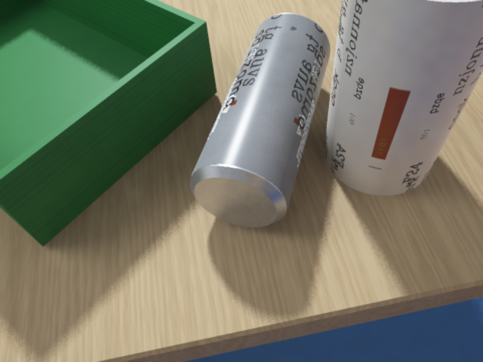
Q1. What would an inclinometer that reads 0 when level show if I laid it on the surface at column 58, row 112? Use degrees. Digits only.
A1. 0

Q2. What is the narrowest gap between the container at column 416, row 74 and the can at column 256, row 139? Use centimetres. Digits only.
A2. 0.9

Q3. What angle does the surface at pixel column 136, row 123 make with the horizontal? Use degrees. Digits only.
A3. 90

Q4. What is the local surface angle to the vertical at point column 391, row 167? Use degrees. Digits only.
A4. 1

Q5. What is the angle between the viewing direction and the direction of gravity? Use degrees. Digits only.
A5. 35

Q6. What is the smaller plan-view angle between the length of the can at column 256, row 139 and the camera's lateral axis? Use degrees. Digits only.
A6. 73

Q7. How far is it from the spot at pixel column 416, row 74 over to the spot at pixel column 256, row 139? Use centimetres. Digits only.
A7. 7.8

